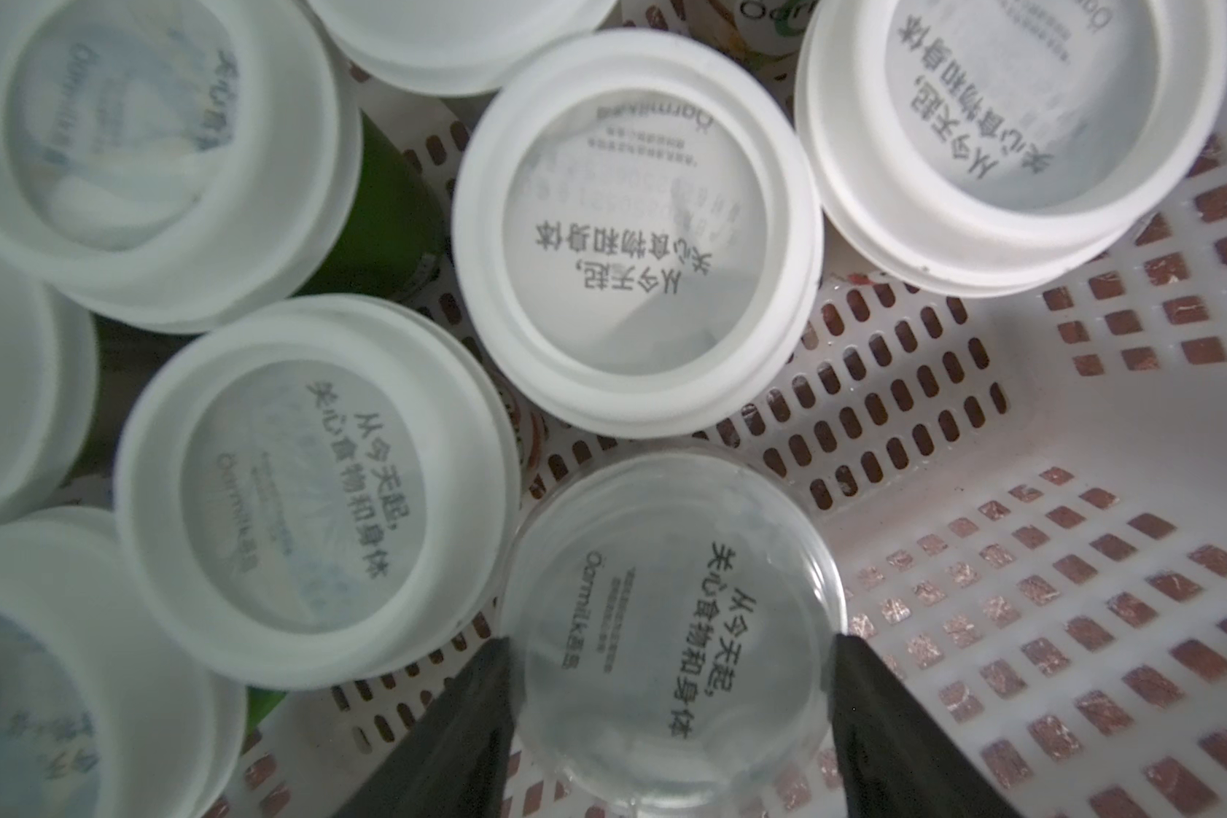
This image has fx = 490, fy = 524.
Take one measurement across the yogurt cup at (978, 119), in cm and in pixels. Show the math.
Physical size ≈ 7.2 cm
Opposite edges: (796, 119), (1214, 119)
Size in pixels = 1214 - 796 = 418 px
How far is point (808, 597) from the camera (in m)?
0.10
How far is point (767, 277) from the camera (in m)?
0.09
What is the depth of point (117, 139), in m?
0.10
